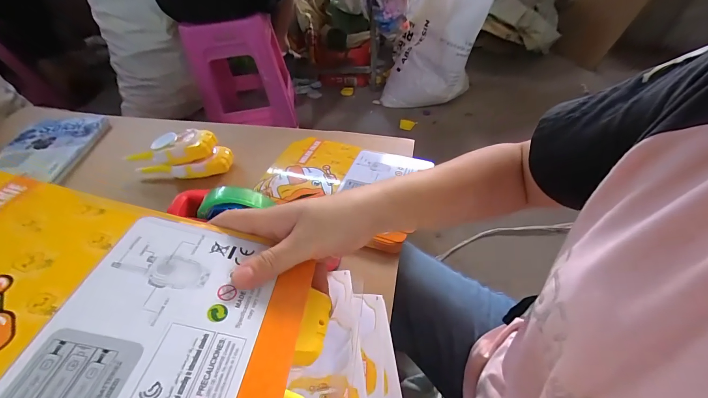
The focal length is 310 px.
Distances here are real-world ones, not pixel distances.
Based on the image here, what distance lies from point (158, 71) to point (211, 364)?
1.46 m

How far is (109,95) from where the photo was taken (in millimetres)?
1691

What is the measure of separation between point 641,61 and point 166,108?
220.5 centimetres

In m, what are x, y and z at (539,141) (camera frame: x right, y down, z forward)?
(0.174, -0.054, 0.292)

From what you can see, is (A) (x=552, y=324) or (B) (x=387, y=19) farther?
(B) (x=387, y=19)

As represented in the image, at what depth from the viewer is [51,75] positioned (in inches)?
63.95

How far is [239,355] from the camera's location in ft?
0.61

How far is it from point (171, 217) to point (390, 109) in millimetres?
1308

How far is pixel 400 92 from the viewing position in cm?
134.1

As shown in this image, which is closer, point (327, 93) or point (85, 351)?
point (85, 351)

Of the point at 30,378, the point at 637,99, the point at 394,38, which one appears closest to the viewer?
the point at 30,378

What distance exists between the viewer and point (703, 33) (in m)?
1.21

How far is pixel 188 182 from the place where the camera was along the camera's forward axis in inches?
21.68

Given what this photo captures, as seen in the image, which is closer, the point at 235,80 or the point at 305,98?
the point at 235,80

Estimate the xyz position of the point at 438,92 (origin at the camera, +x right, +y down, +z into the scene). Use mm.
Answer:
(356, -451, 1305)

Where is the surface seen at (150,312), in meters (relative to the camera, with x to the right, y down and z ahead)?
(-0.124, 0.069, 0.188)

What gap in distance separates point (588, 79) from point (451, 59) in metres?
0.77

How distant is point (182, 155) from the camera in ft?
1.68

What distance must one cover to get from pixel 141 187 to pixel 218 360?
49.7 centimetres

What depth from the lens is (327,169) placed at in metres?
0.53

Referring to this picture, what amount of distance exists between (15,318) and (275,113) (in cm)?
109.8

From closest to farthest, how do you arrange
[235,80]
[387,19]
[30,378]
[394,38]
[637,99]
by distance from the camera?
[30,378], [637,99], [387,19], [235,80], [394,38]

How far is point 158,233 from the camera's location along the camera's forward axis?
227 millimetres
